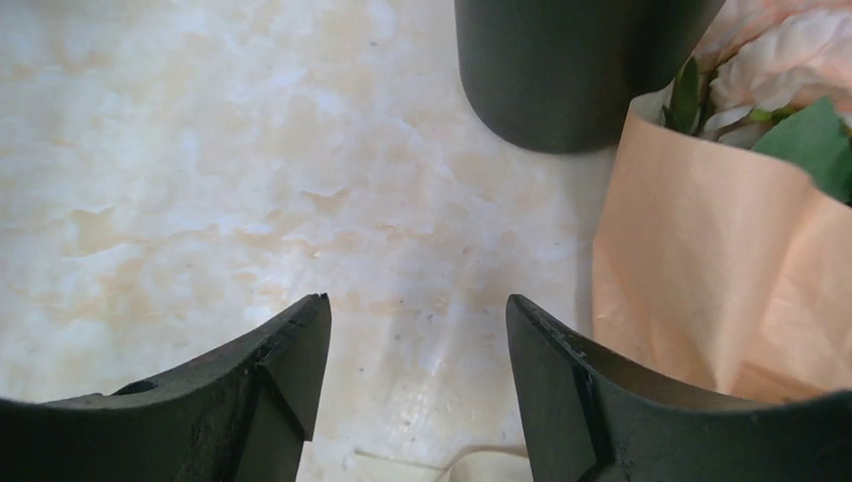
Q1. Which side would I find the wrapping paper at (x=722, y=260) on relative to my fingers, left or right?
A1. Right.

